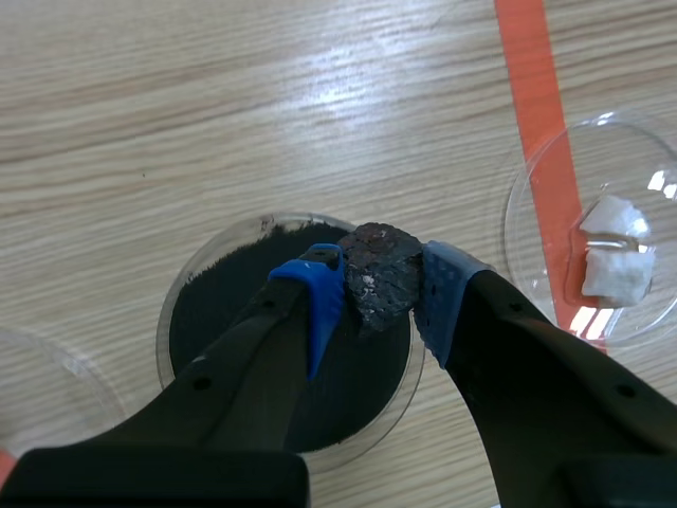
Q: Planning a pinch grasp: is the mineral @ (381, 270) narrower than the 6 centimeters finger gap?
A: Yes.
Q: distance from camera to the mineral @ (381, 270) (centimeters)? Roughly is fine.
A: 13
